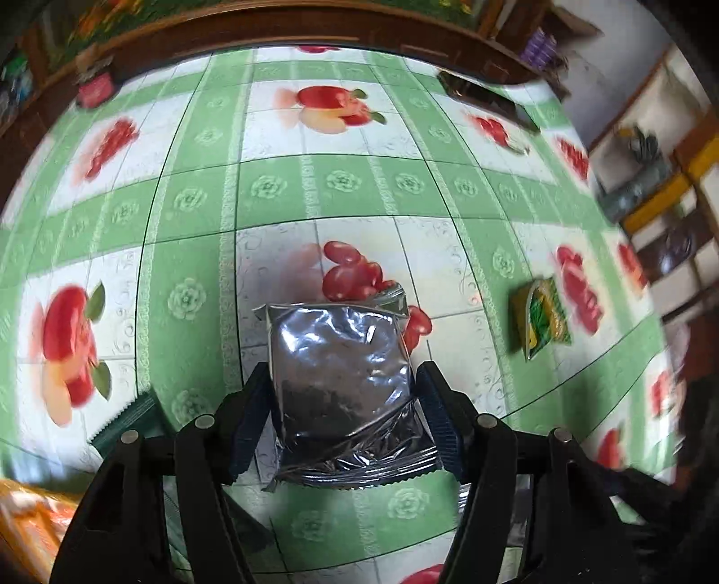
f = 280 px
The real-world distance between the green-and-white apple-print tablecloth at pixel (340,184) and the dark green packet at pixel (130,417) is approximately 186 mm.
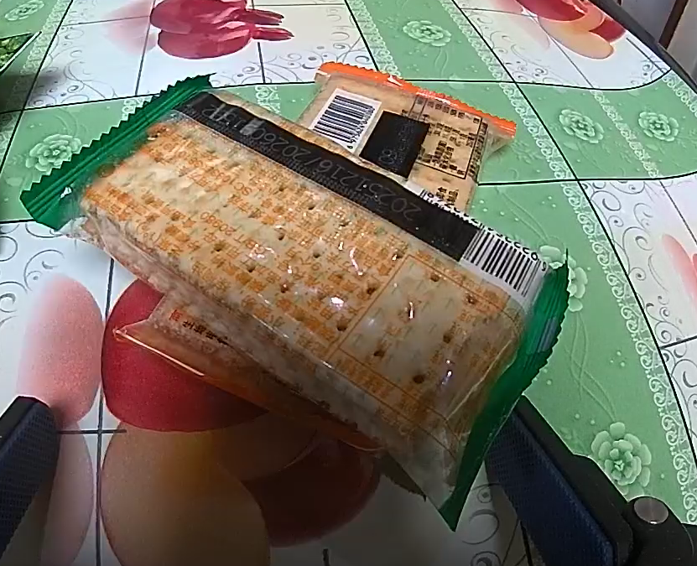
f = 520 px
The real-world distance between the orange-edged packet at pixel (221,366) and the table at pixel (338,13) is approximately 187 mm.
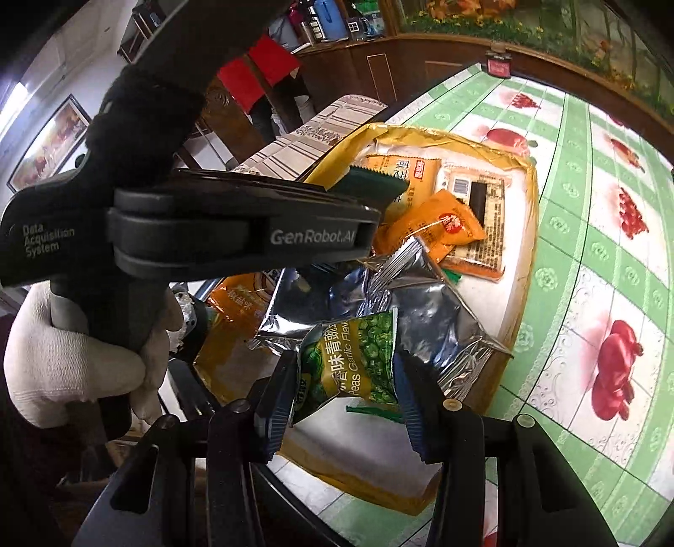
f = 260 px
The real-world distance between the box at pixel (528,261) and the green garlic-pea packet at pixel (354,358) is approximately 133 mm.
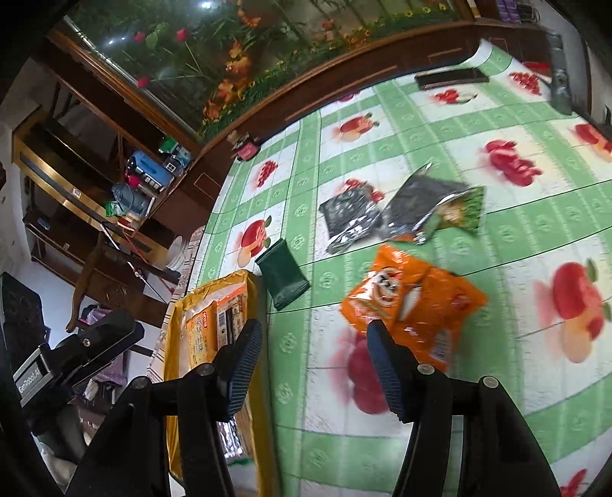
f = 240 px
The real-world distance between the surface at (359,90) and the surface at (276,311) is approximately 523 mm.
